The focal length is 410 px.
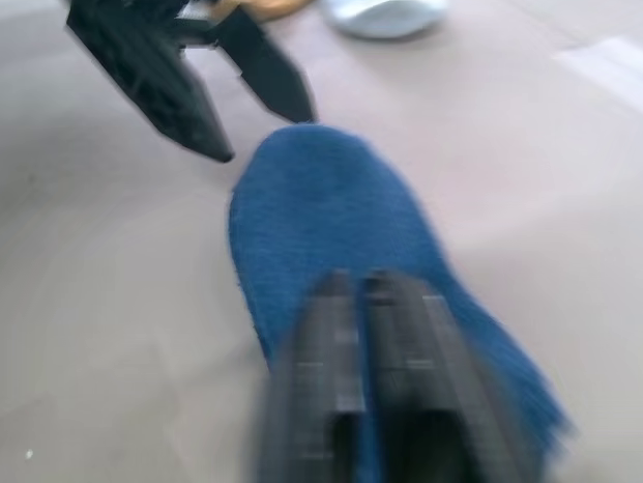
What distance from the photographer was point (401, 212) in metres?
0.133

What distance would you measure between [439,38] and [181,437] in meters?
0.289

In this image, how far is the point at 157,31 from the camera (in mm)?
151

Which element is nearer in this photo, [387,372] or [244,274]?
[387,372]

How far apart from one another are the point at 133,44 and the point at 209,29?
0.067 metres

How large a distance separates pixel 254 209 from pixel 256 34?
121mm

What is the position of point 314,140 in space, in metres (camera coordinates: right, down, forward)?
(-0.003, -0.034, 0.139)

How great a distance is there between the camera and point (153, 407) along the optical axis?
145 mm

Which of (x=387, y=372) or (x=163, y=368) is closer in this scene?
(x=387, y=372)

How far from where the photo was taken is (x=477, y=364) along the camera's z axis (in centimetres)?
6.3

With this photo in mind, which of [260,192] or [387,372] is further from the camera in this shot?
[260,192]

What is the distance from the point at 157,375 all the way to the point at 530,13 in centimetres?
34.9

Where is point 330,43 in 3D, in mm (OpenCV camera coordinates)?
(6, -139, 285)

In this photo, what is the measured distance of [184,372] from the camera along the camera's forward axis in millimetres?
150

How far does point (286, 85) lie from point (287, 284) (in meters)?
0.126

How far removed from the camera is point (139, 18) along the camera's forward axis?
0.502ft

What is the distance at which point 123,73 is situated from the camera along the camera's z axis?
0.496 ft

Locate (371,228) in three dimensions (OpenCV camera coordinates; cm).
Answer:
(1.5, -0.4, 12.9)

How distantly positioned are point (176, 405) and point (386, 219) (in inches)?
3.88

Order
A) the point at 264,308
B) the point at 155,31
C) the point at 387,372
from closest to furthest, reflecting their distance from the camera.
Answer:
the point at 387,372 → the point at 264,308 → the point at 155,31

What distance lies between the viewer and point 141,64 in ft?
0.485

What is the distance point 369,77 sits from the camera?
0.260m

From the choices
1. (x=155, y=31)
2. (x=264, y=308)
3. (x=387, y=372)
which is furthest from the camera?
(x=155, y=31)
